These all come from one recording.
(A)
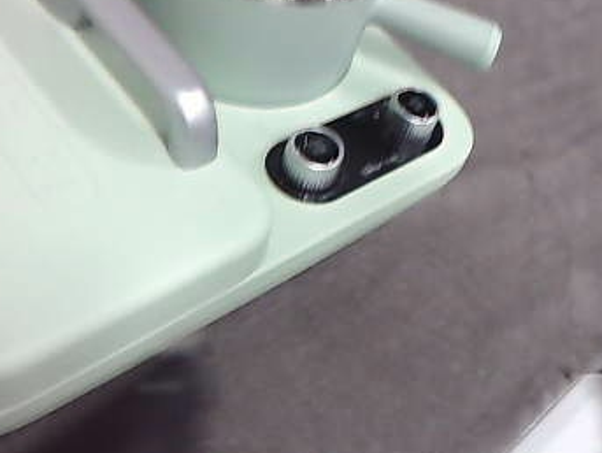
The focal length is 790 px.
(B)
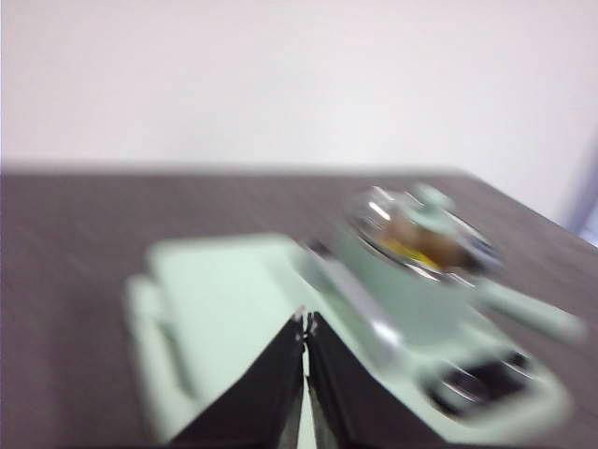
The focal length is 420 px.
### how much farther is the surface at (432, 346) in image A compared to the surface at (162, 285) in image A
11.2 cm.

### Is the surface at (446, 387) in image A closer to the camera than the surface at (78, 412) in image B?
No.

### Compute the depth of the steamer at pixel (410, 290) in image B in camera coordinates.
38.9 cm.

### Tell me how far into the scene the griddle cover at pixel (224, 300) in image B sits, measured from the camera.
37.2 cm.

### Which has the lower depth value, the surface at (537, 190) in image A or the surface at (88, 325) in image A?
The surface at (88, 325) in image A.

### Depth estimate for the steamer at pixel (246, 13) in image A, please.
42.7 cm.

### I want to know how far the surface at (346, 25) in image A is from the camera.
46.1 cm.

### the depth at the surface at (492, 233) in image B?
85.0 cm.

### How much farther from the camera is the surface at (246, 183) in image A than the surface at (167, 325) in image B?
5.6 cm.

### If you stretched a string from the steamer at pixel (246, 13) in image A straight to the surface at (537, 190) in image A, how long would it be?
27.3 cm.

